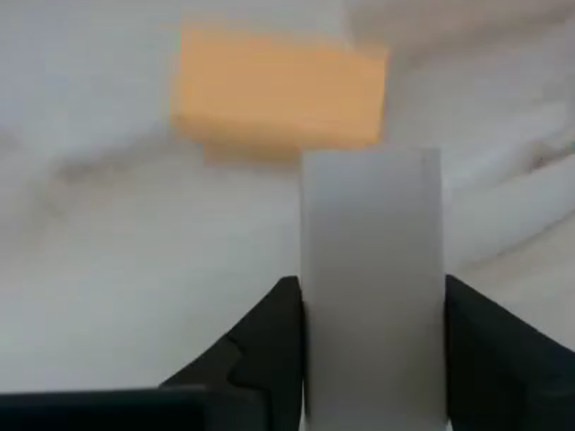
Looking through the camera, the pale tan wooden block is about 13.1 cm away.
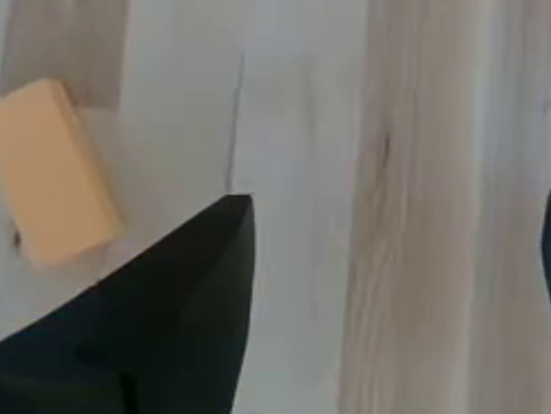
Looking through the camera, the orange block is about 24.7 cm away.
